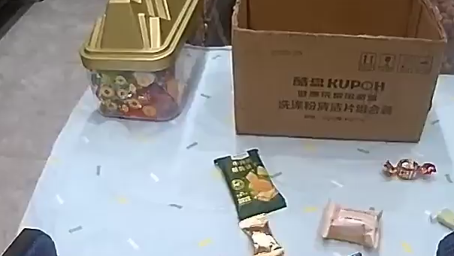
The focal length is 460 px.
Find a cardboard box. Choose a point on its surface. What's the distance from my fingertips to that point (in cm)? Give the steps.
Where the fingertips would meet: at (245, 222), depth ≈ 13.1 cm
Cardboard box: at (337, 60), depth ≈ 48.2 cm
Ahead = object depth - fingertip depth = 48.2 - 13.1 = 35.1 cm
Right of the fingertips ≈ 9.6 cm
Down from the fingertips ≈ -7.8 cm
Straight-line distance = sqrt(ahead^2 + right^2 + down^2) = sqrt(35.1^2 + 9.6^2 + (-7.8)^2) = 37.2 cm
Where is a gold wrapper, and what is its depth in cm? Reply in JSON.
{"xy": [266, 247], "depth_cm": 43.2}
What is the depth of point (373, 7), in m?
0.592
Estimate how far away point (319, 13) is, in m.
0.607
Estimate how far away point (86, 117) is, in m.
0.600
